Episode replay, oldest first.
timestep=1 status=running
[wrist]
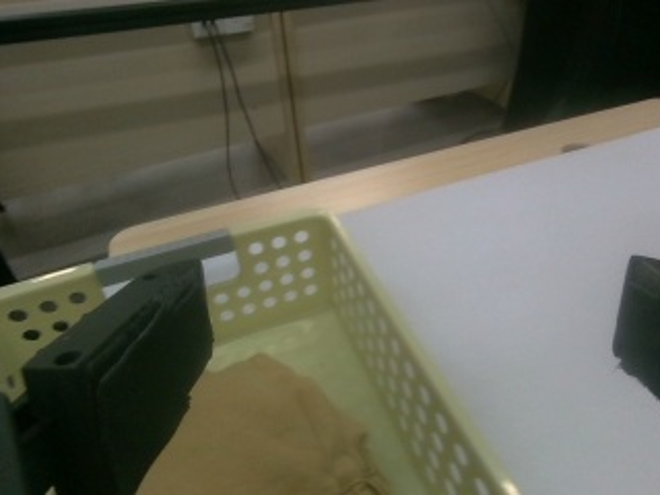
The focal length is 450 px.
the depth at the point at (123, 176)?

~1.56 m

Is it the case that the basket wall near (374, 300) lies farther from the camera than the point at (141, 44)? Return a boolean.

False

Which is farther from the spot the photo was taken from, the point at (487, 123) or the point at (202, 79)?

The point at (487, 123)

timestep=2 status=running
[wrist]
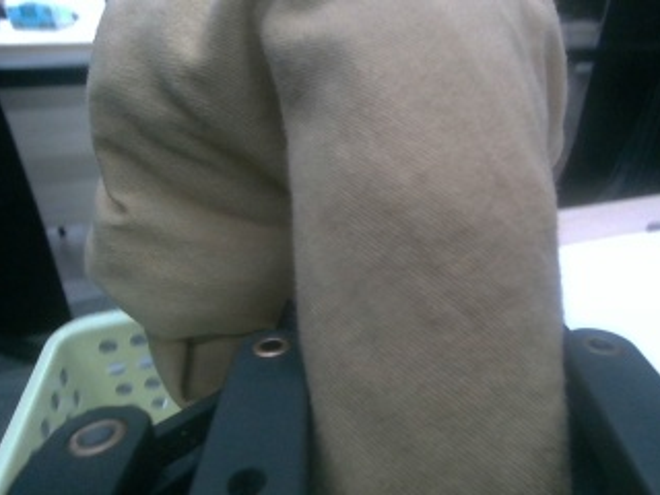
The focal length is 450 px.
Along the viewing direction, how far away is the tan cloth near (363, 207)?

~0.06 m

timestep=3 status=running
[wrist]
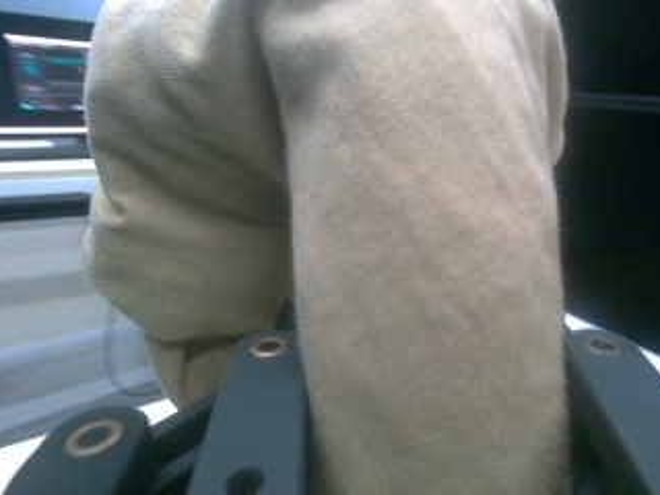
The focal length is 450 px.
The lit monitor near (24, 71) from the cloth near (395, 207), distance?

~1.61 m

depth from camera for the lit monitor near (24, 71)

~1.33 m

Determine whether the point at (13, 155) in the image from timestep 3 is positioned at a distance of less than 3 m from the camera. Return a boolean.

True

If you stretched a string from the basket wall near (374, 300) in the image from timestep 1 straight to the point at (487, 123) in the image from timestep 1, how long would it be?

~1.94 m

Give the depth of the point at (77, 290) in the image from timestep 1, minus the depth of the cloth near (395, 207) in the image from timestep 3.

0.21 m

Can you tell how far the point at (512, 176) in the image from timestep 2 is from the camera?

~0.06 m

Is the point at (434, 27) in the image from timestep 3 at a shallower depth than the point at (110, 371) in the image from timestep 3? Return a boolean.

True

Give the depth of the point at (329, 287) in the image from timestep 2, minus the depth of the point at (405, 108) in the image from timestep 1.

-2.02 m

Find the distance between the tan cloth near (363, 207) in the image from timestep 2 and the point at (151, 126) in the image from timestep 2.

~0.05 m

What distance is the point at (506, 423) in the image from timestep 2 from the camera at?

~0.06 m

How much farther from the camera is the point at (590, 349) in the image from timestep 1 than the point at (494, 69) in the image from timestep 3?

0.23 m

